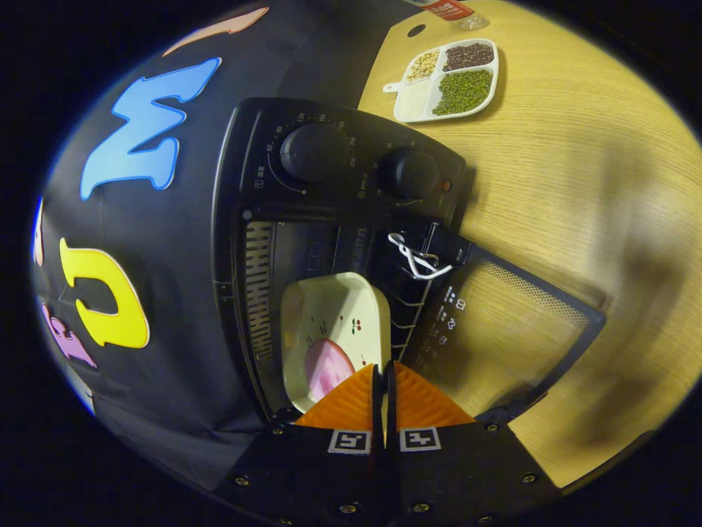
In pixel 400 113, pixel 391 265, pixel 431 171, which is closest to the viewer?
pixel 431 171

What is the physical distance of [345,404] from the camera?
0.092 metres

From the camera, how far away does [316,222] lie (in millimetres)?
137

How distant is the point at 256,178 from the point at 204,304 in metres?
0.434

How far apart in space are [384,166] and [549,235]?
0.123 m

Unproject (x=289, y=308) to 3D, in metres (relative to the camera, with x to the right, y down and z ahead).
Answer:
(-0.061, 0.049, 0.219)

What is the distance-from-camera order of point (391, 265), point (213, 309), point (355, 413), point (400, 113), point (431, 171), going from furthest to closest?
point (213, 309) > point (400, 113) > point (391, 265) > point (431, 171) > point (355, 413)

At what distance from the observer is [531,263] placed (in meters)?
0.128

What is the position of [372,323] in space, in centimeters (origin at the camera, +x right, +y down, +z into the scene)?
(1.3, 4.4, 14.5)

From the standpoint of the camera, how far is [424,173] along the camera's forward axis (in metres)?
0.129

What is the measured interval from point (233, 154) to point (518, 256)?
19.5cm

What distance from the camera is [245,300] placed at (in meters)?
0.140

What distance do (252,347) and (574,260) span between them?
24.1cm

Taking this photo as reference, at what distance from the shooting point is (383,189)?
140mm

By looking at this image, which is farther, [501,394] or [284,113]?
[501,394]

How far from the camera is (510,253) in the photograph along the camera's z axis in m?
0.145

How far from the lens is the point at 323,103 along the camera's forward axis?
0.328 feet

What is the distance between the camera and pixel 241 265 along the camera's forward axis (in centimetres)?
13.0

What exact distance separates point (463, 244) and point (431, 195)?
47mm

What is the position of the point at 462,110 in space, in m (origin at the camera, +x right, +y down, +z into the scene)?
(0.096, -0.163, 0.153)

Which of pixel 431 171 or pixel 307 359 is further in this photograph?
pixel 307 359

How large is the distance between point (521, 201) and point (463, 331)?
129mm

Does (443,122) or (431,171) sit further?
(443,122)
